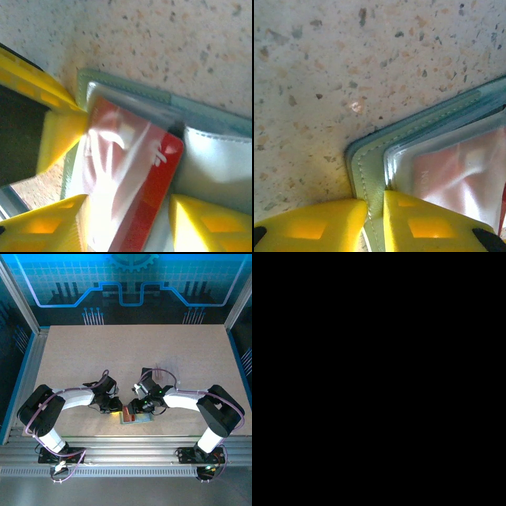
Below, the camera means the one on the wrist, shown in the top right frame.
- how much distance between gripper fingers and the holder seen at <365, 170>
Reply in plain English.
- The holder seen at <365, 170> lies roughly 21 mm from the fingertips.
